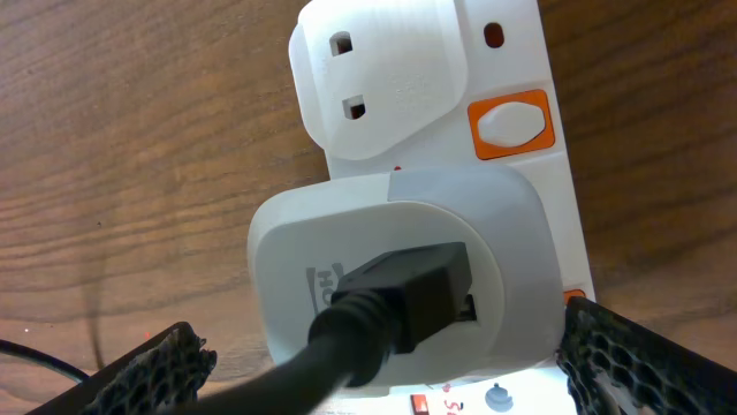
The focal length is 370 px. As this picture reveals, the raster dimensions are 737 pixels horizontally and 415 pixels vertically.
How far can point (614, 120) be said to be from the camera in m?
0.111

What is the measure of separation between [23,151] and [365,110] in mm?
188

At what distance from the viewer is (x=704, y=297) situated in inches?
4.26

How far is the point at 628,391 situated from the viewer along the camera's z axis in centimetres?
6.6

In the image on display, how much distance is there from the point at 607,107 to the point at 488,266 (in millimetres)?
77

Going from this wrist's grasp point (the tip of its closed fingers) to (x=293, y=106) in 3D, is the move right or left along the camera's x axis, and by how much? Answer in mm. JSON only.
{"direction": "left", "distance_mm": 27}

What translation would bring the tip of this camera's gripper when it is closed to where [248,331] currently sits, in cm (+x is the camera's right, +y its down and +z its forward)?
(-4.8, 1.7, 5.9)

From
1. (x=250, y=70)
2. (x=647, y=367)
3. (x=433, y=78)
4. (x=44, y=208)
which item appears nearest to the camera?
(x=647, y=367)

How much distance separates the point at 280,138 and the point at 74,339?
152 mm

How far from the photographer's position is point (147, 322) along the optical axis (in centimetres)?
17.0

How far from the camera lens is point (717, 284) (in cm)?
10.7

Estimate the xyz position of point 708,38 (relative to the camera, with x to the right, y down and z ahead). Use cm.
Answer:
(9.5, -4.6, 10.3)

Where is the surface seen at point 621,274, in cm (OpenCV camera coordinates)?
(7.9, 2.1, 11.4)

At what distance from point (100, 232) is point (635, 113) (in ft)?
0.712

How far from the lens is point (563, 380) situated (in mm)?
87

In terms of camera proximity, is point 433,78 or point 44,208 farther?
point 44,208

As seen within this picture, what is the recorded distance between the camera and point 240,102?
0.146m

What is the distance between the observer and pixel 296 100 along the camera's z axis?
5.46 inches

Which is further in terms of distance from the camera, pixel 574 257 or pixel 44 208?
pixel 44 208

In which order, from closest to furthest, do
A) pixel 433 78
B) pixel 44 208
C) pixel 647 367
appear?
pixel 647 367 < pixel 433 78 < pixel 44 208

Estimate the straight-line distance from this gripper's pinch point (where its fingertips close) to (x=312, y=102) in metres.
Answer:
0.067

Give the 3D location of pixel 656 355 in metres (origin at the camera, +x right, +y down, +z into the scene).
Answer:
(0.051, 0.026, 0.065)

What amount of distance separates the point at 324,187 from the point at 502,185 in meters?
0.037

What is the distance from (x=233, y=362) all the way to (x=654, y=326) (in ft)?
0.504

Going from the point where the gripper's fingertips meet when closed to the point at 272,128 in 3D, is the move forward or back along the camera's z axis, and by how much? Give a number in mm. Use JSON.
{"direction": "forward", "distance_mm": 48}

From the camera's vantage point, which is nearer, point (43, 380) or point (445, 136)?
point (445, 136)

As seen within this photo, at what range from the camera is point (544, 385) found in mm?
101
